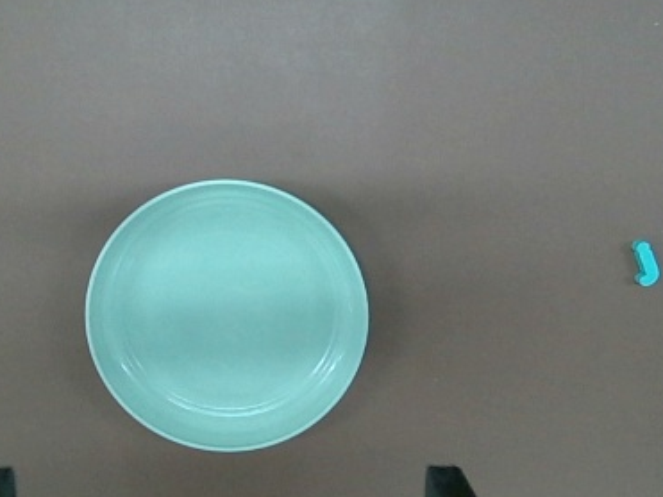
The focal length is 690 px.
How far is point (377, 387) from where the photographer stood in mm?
530

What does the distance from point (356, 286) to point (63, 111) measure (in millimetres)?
239

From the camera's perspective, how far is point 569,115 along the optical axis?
0.500m

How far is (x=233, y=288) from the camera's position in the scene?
499mm

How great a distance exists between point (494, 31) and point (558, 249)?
163mm

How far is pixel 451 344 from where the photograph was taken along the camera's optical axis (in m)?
0.528

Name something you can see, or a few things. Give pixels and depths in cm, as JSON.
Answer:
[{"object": "green plate", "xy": [227, 313], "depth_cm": 50.3}]

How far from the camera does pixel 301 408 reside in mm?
508

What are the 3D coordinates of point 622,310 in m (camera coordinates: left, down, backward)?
(-0.214, 0.045, -0.534)

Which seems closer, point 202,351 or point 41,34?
point 41,34

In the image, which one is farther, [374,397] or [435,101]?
[374,397]

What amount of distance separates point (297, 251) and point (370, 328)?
8.1cm

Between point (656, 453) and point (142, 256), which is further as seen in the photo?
point (656, 453)

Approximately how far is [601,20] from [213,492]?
1.462 feet

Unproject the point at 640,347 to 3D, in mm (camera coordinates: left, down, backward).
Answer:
(-229, 73, -541)

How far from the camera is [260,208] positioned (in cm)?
48.4

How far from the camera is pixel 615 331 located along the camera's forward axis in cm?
53.7

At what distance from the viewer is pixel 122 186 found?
1.578 feet
